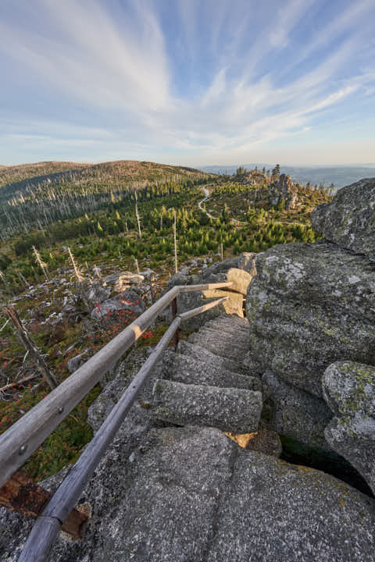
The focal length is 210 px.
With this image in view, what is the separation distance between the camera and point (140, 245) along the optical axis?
35.4 meters

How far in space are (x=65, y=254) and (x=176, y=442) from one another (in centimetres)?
4636

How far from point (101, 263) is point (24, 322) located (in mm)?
16234

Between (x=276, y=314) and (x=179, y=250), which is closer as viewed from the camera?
(x=276, y=314)

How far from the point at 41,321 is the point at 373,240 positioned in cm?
2294

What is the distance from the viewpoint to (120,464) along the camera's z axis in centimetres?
219

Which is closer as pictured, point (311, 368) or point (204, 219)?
point (311, 368)

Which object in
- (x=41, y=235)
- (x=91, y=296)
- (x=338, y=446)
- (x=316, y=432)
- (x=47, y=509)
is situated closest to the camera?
(x=47, y=509)

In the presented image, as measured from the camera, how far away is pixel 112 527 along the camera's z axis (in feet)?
5.58

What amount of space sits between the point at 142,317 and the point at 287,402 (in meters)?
2.50

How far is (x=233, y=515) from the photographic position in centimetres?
174

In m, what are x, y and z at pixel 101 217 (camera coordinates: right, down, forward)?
(-30.96, -22.84, 74.19)

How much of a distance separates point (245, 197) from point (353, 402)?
64.9 meters

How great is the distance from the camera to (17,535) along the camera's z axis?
1.78m

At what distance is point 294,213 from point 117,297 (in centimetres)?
4620

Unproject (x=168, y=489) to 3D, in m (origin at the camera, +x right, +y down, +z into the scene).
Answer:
(-0.18, 1.92, 1.90)

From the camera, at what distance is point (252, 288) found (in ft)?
12.9

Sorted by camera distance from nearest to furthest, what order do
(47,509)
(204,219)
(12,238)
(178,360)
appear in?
(47,509) → (178,360) → (204,219) → (12,238)

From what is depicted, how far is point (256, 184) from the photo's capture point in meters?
78.4

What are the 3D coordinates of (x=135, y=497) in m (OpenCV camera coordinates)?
(-0.47, 1.97, 1.88)

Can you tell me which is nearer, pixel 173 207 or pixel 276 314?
pixel 276 314

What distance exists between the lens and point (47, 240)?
59.3 meters

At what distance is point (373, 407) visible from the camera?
195cm
